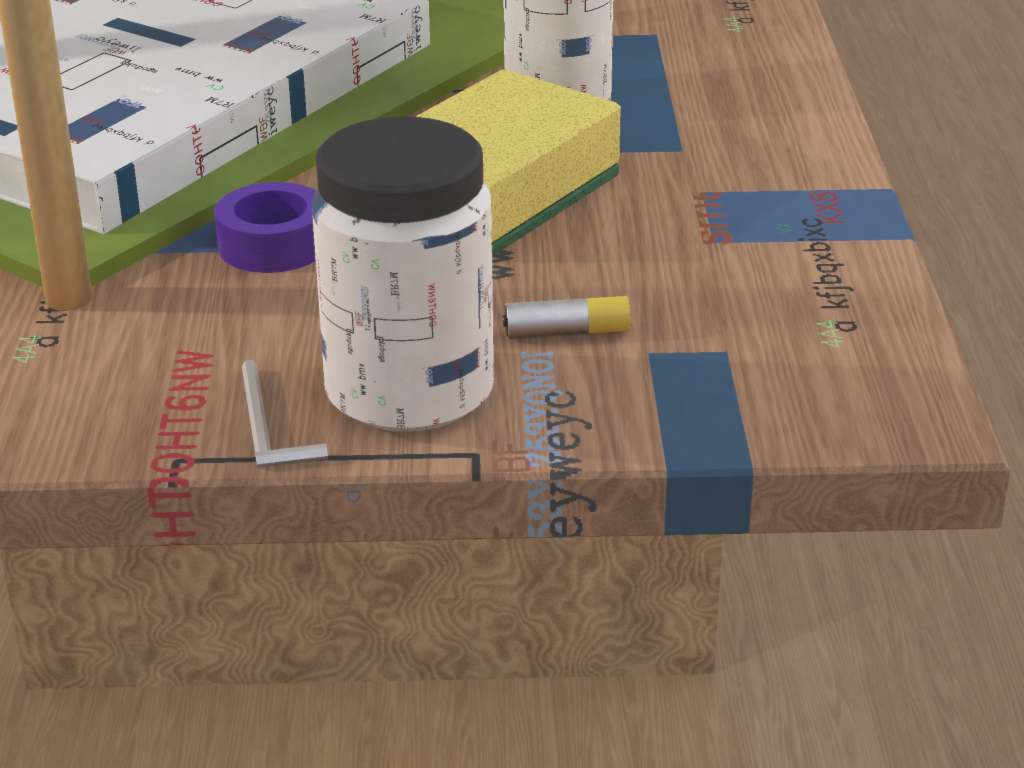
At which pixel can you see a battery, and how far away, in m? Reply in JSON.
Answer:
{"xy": [567, 317], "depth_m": 0.783}

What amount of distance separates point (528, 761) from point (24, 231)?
913 mm

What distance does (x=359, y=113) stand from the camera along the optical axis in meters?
0.953

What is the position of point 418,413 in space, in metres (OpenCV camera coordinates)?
(-0.035, 0.011, 0.722)

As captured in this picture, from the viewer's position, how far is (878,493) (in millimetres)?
717

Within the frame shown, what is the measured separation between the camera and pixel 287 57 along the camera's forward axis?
0.949m

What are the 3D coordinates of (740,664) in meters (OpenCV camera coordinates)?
(0.206, 0.253, 1.750)

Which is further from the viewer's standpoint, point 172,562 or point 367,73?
point 172,562

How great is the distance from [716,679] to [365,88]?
0.897 metres

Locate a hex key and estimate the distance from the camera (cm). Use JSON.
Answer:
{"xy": [261, 429], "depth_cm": 72.7}

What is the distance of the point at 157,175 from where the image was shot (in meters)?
0.869

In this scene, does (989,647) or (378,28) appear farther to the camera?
(989,647)

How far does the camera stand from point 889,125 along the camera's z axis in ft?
8.832

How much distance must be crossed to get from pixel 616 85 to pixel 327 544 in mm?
744

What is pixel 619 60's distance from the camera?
1.025 metres

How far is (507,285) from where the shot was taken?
0.826m

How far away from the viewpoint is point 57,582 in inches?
65.56

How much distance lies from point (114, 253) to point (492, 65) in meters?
0.264

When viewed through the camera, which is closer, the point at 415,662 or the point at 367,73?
the point at 367,73
